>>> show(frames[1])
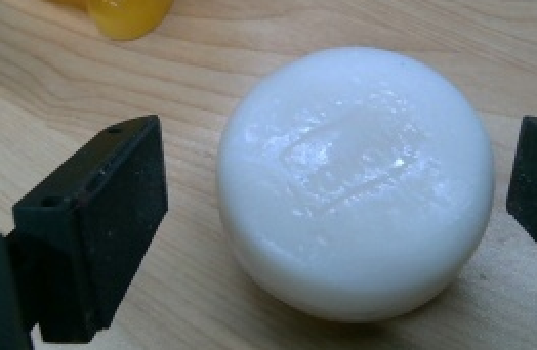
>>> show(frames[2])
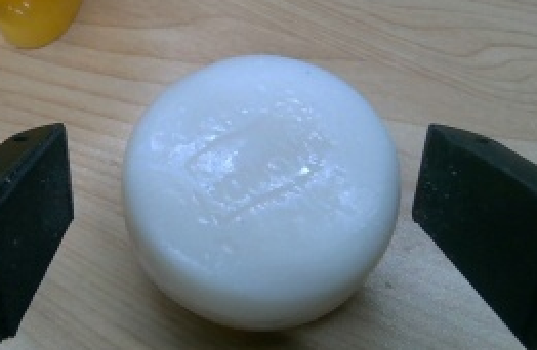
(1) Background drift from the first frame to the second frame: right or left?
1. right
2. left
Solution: 2. left
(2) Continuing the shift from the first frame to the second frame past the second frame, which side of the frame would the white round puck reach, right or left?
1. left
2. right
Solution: 1. left
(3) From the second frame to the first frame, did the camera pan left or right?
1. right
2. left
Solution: 2. left
